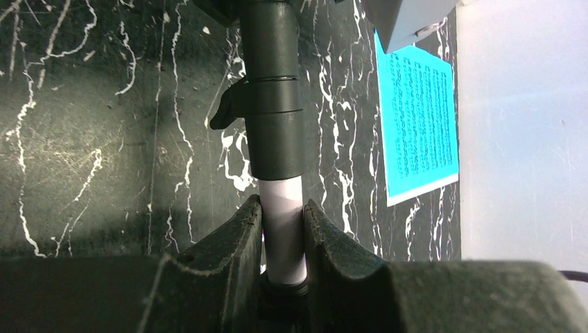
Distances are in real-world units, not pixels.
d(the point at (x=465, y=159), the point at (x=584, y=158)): 0.177 m
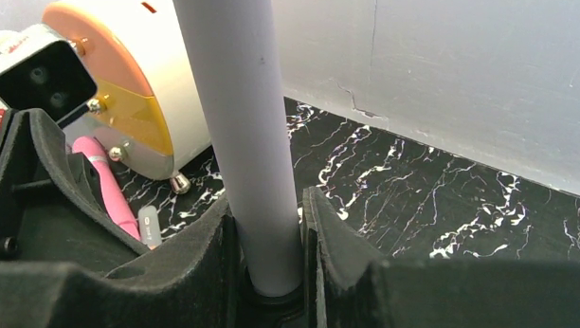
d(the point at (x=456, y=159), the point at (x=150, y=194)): 0.426 m
